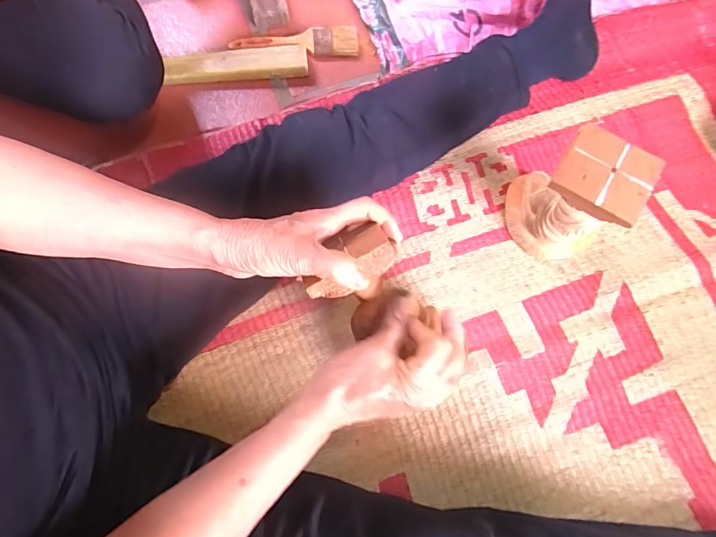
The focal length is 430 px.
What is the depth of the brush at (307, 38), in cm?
61.9
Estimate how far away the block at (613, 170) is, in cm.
38.3
